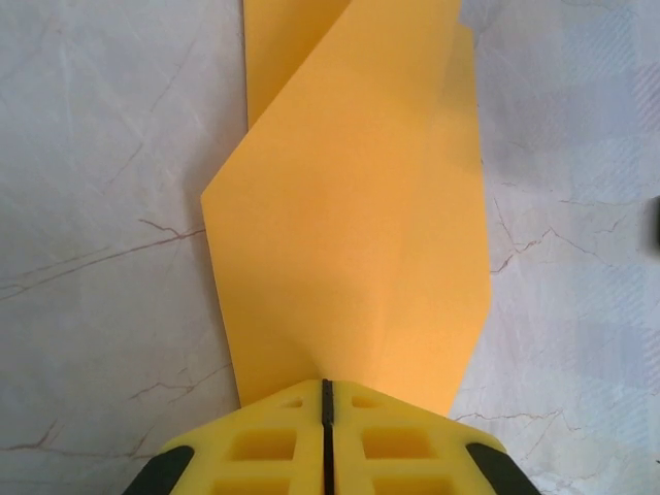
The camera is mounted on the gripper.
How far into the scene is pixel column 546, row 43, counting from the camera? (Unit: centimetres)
18.4 centimetres.
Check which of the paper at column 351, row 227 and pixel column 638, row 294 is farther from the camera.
Pixel column 638, row 294.
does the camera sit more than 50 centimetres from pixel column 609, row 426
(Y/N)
N.
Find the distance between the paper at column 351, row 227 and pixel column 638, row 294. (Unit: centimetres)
28.3 centimetres.
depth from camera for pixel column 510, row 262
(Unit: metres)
0.159 metres.
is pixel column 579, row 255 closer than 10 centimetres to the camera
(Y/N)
N.
